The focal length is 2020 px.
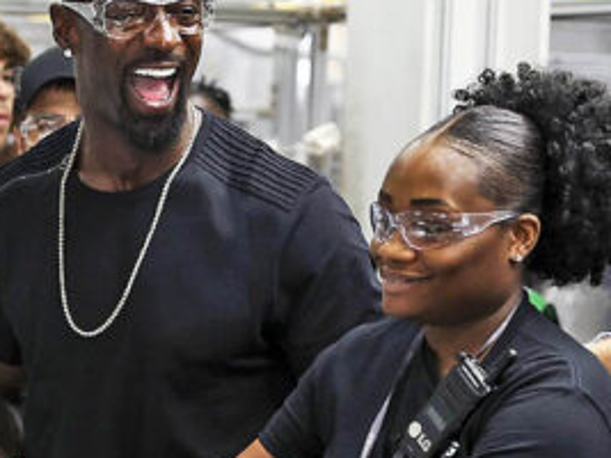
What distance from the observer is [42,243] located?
2.52 meters

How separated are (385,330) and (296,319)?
29cm

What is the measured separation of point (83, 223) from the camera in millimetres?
2490

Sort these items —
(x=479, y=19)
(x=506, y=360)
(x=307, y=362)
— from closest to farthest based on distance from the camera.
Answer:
(x=506, y=360) → (x=307, y=362) → (x=479, y=19)

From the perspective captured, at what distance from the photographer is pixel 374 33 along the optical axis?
3.50m

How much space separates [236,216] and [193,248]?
0.07 metres

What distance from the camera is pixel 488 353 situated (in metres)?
1.97

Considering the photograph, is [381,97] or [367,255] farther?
[381,97]

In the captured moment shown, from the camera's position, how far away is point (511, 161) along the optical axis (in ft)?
6.64

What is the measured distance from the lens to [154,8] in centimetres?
244

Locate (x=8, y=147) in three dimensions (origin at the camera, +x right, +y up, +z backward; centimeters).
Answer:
(-61, 17, -413)

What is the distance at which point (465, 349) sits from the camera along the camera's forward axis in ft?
6.60

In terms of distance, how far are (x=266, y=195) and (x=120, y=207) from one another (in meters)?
0.18

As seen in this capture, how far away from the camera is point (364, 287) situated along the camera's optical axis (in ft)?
7.88

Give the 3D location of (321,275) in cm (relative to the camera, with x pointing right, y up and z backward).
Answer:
(2, -6, -240)

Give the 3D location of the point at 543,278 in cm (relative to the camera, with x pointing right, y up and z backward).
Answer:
(24, -5, -209)

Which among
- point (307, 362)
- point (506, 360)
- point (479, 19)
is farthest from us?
point (479, 19)

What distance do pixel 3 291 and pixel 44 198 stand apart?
0.43 feet

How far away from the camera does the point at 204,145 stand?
2.50 meters

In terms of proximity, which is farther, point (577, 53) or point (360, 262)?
point (577, 53)

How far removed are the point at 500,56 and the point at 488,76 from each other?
1.25m

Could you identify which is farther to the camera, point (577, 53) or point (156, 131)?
point (577, 53)

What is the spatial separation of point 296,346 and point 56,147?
1.46ft
